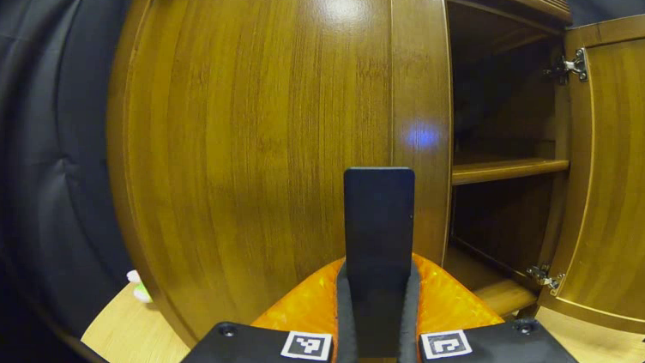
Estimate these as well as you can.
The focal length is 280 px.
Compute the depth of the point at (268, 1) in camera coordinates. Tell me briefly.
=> It's 140 mm away.
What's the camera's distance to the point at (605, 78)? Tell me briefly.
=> The camera is 179 mm from the point at (605, 78).
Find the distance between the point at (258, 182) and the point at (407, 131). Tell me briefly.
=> Roughly 95 mm.
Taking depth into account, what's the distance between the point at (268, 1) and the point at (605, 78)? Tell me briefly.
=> ~393 mm
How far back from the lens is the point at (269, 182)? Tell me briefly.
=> It's 166 mm away.
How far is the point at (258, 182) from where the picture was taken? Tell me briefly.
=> Estimated at 167 mm.
